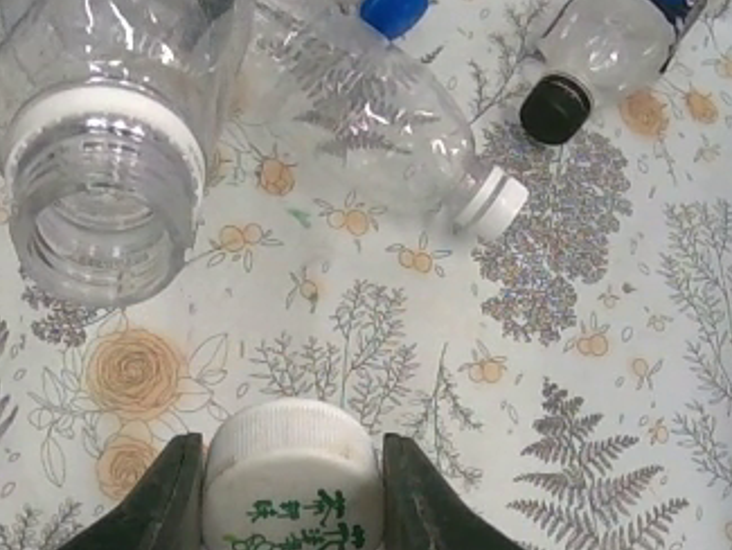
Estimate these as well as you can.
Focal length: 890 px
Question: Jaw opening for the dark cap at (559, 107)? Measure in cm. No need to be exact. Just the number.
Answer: 3

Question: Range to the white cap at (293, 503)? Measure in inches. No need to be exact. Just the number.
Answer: 5

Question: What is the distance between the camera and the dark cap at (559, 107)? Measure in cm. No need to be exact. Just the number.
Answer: 42

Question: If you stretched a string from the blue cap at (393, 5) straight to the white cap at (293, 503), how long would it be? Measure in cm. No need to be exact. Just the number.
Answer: 34

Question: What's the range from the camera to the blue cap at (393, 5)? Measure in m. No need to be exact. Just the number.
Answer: 0.41

